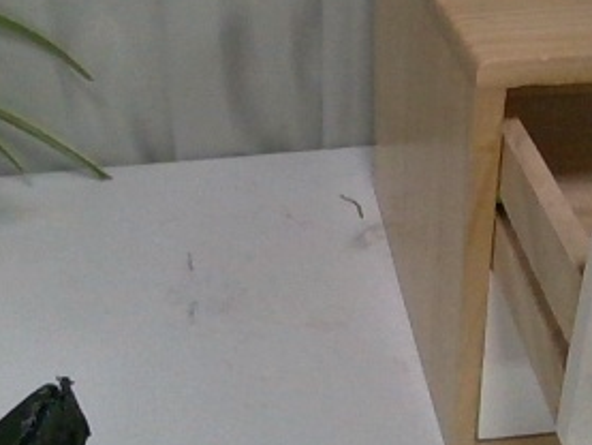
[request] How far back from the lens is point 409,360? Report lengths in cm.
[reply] 47.7
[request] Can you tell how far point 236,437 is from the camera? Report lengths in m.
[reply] 0.433
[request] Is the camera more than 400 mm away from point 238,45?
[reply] yes
